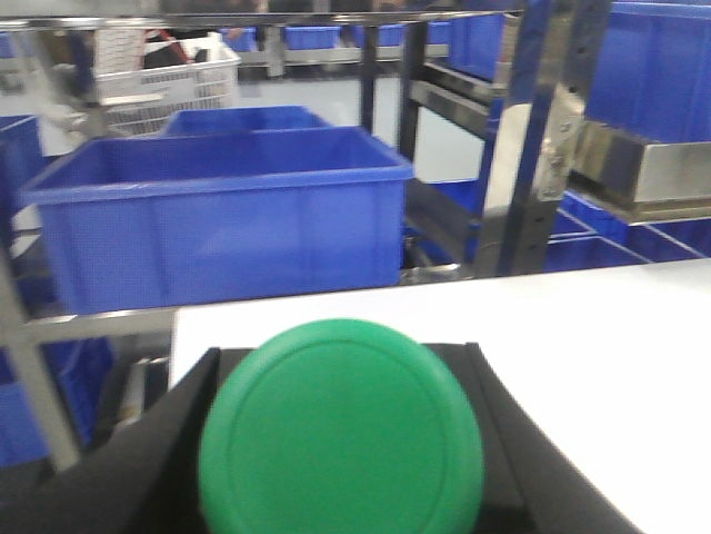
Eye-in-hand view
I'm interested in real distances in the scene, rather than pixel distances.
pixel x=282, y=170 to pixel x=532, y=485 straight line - 36.4 inches
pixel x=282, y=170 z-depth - 38.4 inches
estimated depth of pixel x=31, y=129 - 47.3 inches
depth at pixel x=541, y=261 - 33.8 inches
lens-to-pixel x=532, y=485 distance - 2.9 inches
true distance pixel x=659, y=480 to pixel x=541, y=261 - 17.3 inches
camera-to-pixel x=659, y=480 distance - 17.8 inches
